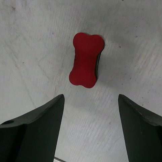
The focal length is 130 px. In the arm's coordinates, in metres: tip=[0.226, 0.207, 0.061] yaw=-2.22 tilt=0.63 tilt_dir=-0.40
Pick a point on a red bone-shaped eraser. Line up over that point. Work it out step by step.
Red bone-shaped eraser: at (85, 60)
Going straight down, the gripper lands at: (97, 85)
Gap right in the picture ≈ -0.012 m
Gap up in the picture ≈ 0.040 m
Picture right, in the arm's axes = (cos(yaw), sin(yaw)) = (cos(-2.22), sin(-2.22)) = (-0.605, -0.797)
Picture up, in the arm's axes = (-sin(yaw), cos(yaw)) = (0.797, -0.605)
Move = gap right × picture right + gap up × picture up = -0.012 × (-0.605, -0.797) + 0.040 × (0.797, -0.605) = (0.039, -0.015) m
Target = tip + move = (0.226, 0.207) + (0.039, -0.015) = (0.265, 0.192) m
Distance to move = √(0.039² + (-0.015)²) = 0.042 m
Lined up to begin with (within 0.02 m)? 0.042 ≥ 0.02, so no
